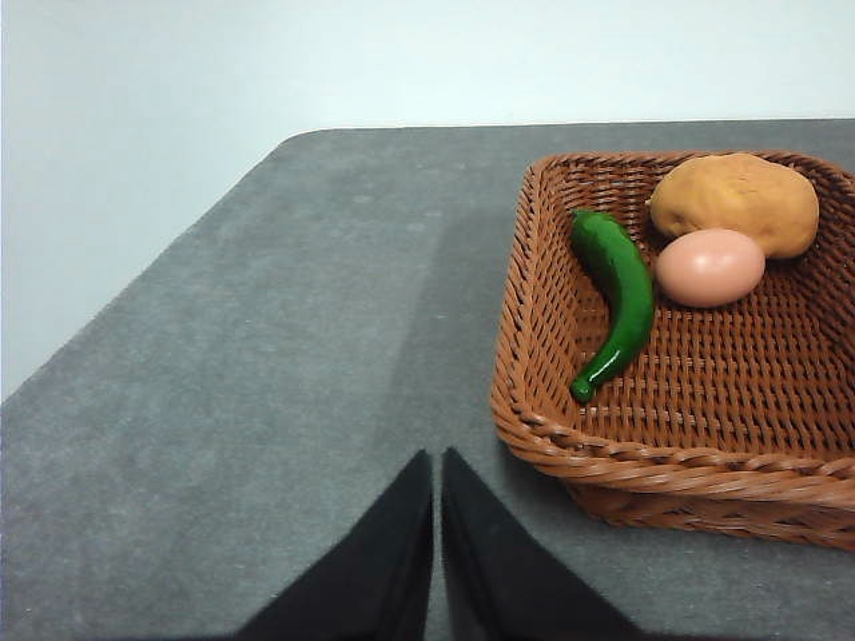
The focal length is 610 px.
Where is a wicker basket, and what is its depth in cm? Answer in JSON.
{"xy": [723, 433], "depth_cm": 27.1}
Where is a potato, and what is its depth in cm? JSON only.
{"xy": [750, 194], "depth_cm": 35.1}
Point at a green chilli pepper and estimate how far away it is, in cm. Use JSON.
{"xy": [607, 253], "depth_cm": 35.3}
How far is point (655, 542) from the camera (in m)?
0.237
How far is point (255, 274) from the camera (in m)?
0.441
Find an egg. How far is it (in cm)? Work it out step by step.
Pixel: (711, 267)
Endpoints: (659, 284), (762, 250)
Size in pixels = √((762 − 659)² + (284 − 250)²) = 108 px
Real size ≈ 5.7 cm
Distance from the camera = focal length × real size ÷ size in pixels = 610 × 5.7 ÷ 108 = 32.2 cm
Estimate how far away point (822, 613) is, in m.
0.211
